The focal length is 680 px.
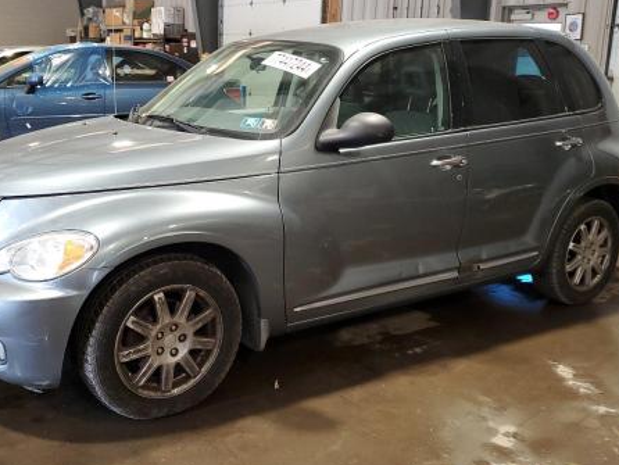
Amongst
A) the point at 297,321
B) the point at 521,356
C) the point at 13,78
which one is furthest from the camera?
the point at 13,78

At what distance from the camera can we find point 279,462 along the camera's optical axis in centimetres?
248

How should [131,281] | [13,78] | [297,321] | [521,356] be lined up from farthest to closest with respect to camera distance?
[13,78] → [521,356] → [297,321] → [131,281]

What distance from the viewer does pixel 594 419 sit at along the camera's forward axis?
9.43ft

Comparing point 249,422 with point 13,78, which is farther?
point 13,78

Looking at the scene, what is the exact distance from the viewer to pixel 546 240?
12.3ft

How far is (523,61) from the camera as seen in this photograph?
3.62 m

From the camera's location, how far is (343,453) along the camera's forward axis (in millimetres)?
2552

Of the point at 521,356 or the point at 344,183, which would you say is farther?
the point at 521,356

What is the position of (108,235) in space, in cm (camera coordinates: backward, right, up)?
(-241, -71, -1)

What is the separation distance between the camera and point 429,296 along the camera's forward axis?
11.1ft

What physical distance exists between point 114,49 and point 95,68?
37 cm

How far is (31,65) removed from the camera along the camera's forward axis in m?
7.85

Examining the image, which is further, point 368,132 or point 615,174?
point 615,174

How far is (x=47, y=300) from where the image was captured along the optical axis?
2.33 m

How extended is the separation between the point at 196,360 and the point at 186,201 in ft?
2.14

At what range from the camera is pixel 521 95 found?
3573 mm

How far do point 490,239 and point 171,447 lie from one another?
1878 mm

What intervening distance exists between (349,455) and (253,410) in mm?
483

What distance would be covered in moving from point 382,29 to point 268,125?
803 mm

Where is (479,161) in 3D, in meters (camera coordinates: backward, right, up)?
(-3.32, 0.82, 0.34)

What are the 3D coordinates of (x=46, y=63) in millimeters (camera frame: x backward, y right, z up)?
(-7874, -3086, 1986)

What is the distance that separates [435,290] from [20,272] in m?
1.90
